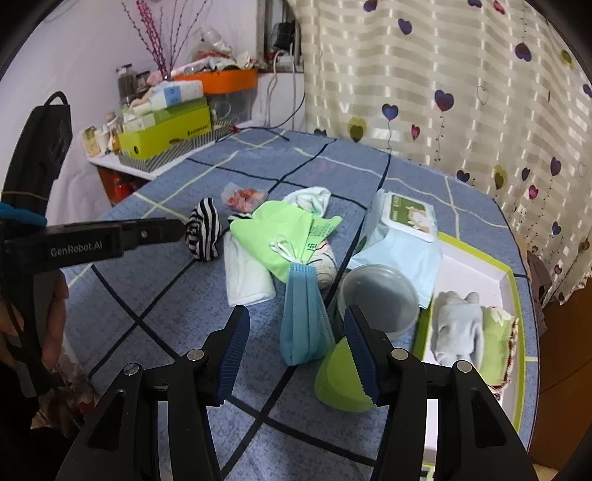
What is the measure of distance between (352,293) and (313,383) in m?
0.09

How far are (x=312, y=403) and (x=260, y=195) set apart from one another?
0.28 m

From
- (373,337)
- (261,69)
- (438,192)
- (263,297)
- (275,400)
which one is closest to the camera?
(373,337)

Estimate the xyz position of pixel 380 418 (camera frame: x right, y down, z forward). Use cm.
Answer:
(7.4, 14.5, 14.9)

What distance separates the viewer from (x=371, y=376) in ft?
0.23

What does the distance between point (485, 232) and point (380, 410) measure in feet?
1.30

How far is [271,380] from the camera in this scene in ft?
0.58

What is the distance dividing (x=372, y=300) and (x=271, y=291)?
102mm

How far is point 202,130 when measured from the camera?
617 mm

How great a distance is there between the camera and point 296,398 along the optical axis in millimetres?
165

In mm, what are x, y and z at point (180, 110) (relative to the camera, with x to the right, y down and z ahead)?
(-327, -403, 501)

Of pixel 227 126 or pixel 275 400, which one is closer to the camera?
pixel 275 400

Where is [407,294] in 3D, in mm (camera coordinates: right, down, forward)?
(95, 36, 174)

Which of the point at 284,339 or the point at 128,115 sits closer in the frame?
the point at 284,339

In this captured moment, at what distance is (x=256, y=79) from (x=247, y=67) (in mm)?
75

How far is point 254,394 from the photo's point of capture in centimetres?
16.4

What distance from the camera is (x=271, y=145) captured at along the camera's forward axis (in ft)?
1.75

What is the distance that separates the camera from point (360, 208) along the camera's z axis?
348 millimetres

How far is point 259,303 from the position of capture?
23.0 cm

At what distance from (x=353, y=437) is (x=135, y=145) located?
0.72 metres

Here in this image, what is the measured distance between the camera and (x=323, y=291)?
243 mm

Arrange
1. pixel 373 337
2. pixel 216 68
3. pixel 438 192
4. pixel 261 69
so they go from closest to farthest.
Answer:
pixel 373 337, pixel 438 192, pixel 216 68, pixel 261 69

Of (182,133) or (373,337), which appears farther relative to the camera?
(182,133)
